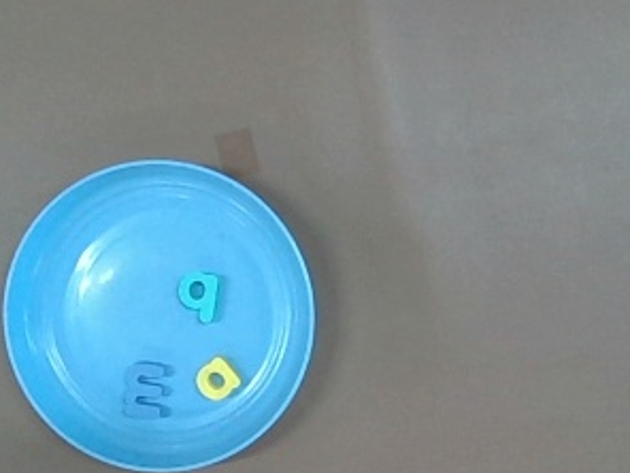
**Question:** Need depth of the surface at <7, 295> from the camera. (in cm) Leave out the unit.
**Answer:** 52.3

**Question:** What's the depth of the surface at <575, 124> in this frame? (in cm) Leave out the unit.
**Answer:** 53.8

**Question:** Estimate how far from the lens the surface at <511, 297> is. (in cm) Leave out the unit.
**Answer:** 53.7

**Question:** Along the viewing direction, how far away is the surface at <264, 263>? (in cm) Leave out the unit.
**Answer:** 53.6

**Question:** What depth would a depth sensor at the camera report for the surface at <190, 465>? (in cm) Leave out the unit.
**Answer:** 51.9

**Question:** In this image, is the surface at <20, 137> over 24 centimeters away from the camera? Return a boolean.
**Answer:** true

